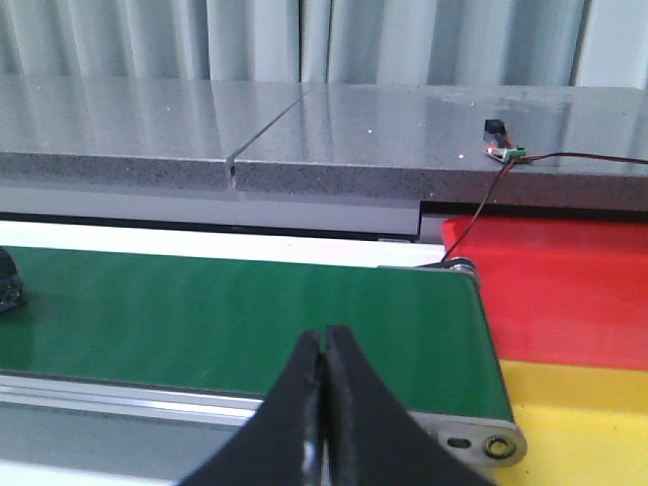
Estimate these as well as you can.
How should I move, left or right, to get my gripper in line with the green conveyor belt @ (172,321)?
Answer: left
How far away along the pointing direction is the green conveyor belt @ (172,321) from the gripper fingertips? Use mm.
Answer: ~193mm
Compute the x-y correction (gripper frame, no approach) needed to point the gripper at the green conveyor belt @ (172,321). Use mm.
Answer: 103mm to the left, then 103mm down
